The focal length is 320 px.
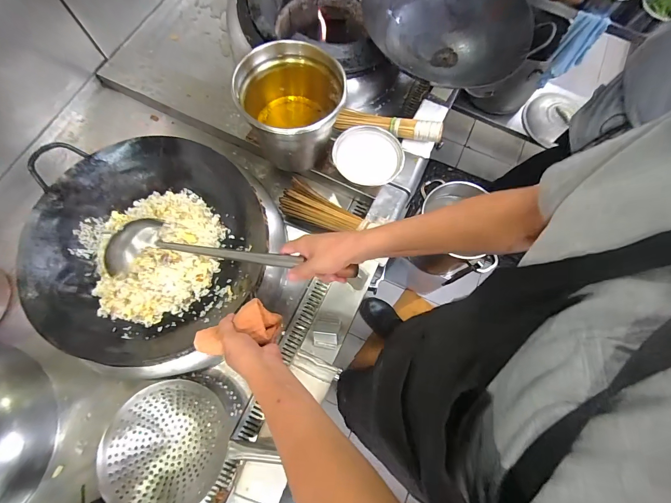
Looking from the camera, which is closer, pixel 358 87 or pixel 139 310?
pixel 139 310

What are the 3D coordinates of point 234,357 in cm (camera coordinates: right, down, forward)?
(-14.8, 15.5, 46.9)

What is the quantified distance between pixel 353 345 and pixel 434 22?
1211mm

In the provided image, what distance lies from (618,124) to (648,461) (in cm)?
99.1

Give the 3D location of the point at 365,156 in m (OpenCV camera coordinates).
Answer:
(0.072, -0.228, 0.757)

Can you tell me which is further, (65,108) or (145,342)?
(65,108)

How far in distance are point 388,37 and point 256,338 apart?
0.829m

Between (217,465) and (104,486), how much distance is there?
0.200m

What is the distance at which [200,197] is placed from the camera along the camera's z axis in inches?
27.69

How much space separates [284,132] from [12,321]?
0.763m

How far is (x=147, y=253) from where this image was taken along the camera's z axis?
2.115 ft

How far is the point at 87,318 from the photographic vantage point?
58.9cm

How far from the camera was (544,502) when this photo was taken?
0.174 meters

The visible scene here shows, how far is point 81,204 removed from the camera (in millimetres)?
648

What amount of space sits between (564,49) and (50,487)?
71.01 inches

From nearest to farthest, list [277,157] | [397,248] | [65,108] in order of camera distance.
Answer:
[397,248] < [277,157] < [65,108]

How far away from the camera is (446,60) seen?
0.861m

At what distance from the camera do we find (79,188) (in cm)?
63.8

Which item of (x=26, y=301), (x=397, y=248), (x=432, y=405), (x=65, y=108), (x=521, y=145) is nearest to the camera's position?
(x=432, y=405)

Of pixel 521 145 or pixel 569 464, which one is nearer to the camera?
pixel 569 464

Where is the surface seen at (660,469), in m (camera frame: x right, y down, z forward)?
(0.140, 0.094, 0.136)

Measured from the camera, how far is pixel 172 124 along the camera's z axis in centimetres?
89.8

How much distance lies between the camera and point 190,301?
0.644 meters
